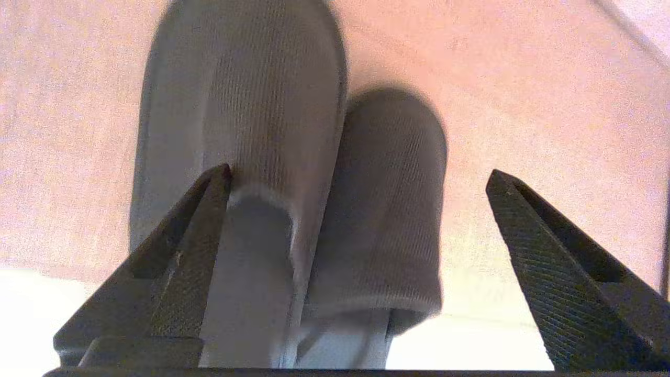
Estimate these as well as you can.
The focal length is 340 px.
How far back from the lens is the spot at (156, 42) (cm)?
17.1 centimeters.

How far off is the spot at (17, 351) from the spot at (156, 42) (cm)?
16.1 centimeters.

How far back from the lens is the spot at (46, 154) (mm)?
158 millimeters.

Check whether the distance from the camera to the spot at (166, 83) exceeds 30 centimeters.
No.

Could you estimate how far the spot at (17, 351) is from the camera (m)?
0.156 meters.

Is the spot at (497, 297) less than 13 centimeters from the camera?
No.

